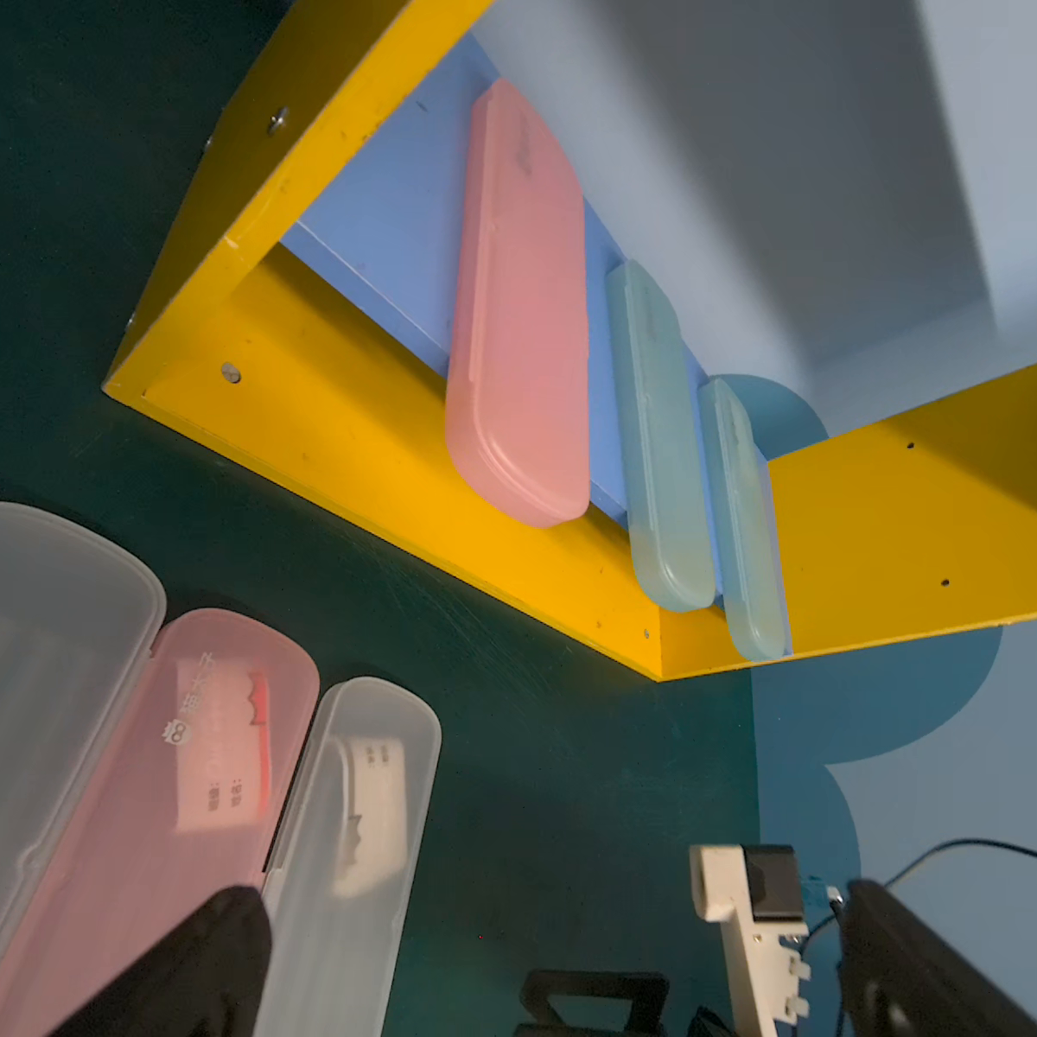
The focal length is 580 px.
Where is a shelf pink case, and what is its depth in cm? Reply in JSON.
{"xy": [517, 394], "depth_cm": 22.7}
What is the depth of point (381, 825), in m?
0.31
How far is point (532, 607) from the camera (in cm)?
45.8
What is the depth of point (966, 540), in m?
0.47
